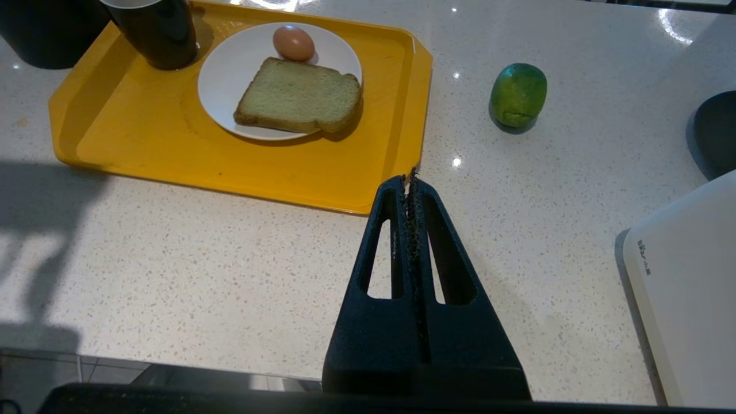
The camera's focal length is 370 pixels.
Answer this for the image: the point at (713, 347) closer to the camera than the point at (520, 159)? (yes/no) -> yes
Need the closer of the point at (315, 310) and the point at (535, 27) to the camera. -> the point at (315, 310)
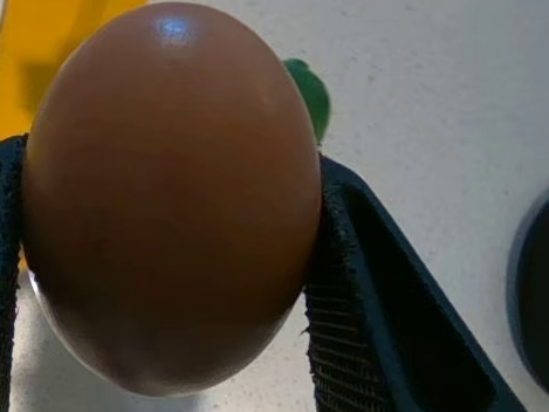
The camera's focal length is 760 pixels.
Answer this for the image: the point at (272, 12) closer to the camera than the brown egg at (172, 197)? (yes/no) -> no
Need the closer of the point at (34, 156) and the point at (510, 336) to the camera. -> the point at (34, 156)
